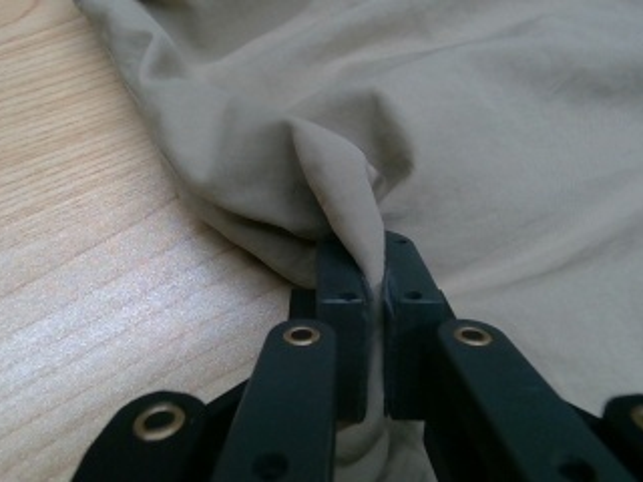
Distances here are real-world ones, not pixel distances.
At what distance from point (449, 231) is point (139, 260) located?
0.265 ft

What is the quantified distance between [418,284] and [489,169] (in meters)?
0.06

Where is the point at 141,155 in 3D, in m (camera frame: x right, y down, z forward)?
(-0.054, -0.025, 0.129)

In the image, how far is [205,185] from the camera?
9.5cm

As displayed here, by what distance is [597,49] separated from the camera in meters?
0.16

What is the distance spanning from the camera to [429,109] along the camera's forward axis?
0.13 m

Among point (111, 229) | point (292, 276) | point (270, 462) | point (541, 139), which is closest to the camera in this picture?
point (270, 462)

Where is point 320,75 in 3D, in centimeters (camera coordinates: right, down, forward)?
(0.0, -5.2, 13.6)

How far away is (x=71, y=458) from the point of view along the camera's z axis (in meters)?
0.09

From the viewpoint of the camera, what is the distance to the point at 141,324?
0.11 m

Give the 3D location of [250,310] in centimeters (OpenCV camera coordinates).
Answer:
(-1.9, 1.8, 11.4)

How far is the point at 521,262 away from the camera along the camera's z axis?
0.11 m

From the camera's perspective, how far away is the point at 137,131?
5.23 inches

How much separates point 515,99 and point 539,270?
0.217ft

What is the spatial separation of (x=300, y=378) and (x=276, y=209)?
1.75 inches

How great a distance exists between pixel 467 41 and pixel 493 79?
0.02 meters

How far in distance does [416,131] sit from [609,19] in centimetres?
12.8

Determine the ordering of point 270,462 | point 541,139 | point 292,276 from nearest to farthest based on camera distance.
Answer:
1. point 270,462
2. point 292,276
3. point 541,139

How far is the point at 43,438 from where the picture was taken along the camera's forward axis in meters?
0.09

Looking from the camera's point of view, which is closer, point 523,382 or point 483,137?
point 523,382

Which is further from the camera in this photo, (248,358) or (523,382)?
(248,358)

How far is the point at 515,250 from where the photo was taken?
11.2 cm

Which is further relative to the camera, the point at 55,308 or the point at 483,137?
the point at 483,137
